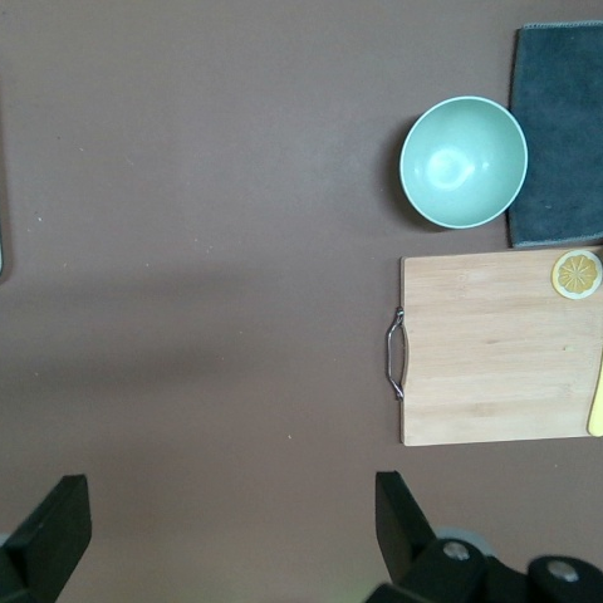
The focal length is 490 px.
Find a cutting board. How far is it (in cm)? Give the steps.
Position in the image: (503, 361)
Endpoints: (528, 251), (537, 439)
Span in the image = √((537 - 528)² + (439 - 251)²) = 188 px
Physical span ≈ 23.5 cm
Distance from the camera = focal length × physical span / span in the image = 490 × 23.5 / 188 = 61.2 cm
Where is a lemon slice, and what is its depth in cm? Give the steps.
Position in the image: (578, 273)
Endpoints: (552, 275), (602, 275)
Span in the image = 602 - 552 = 50 px
Physical span ≈ 5.9 cm
Distance from the camera = focal length × physical span / span in the image = 490 × 5.9 / 50 = 57.8 cm
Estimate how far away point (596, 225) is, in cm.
56.0
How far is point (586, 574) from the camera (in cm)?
9.3
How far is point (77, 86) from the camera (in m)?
0.535
